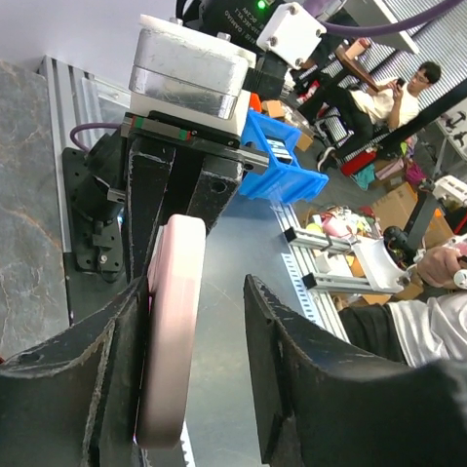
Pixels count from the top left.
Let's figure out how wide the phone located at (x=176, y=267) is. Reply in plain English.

The span of the phone located at (x=176, y=267) from edge to edge is 1.3cm.

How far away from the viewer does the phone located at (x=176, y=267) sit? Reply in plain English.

The photo places the phone located at (x=176, y=267) at a depth of 11.7cm.

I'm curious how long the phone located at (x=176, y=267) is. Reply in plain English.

The physical length of the phone located at (x=176, y=267) comes to roughly 6.9cm.

